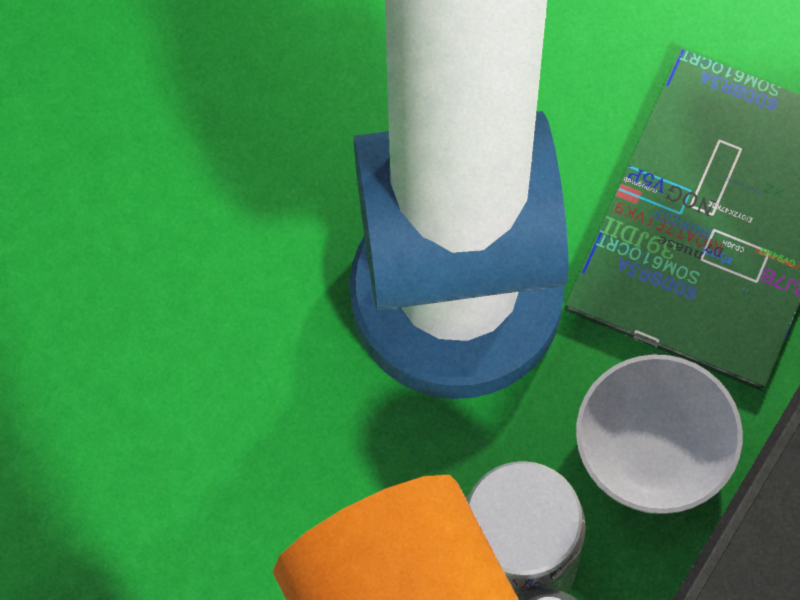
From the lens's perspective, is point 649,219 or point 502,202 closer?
point 502,202

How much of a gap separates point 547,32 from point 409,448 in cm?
31.8

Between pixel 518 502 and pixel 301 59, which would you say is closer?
pixel 518 502

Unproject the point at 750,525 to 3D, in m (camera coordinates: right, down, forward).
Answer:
(0.201, 0.129, 1.411)

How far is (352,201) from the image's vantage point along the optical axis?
1673 millimetres

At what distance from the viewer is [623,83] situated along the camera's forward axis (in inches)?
67.02

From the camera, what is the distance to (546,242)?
1.46 metres

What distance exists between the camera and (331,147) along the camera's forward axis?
1.69m

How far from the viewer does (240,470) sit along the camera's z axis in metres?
1.61

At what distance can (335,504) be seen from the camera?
5.240 feet

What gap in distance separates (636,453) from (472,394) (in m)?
0.11

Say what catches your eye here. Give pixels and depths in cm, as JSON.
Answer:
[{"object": "book", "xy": [705, 225], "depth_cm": 165.2}, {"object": "bowl", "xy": [659, 434], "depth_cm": 160.8}]

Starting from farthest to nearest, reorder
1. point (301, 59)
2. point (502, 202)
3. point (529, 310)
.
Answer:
1. point (301, 59)
2. point (529, 310)
3. point (502, 202)

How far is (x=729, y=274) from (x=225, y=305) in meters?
0.34

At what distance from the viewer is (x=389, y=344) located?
1599 millimetres

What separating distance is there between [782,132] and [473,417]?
29.1cm

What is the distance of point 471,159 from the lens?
133.3 cm

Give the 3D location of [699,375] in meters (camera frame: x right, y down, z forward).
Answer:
(0.195, 0.049, 1.599)
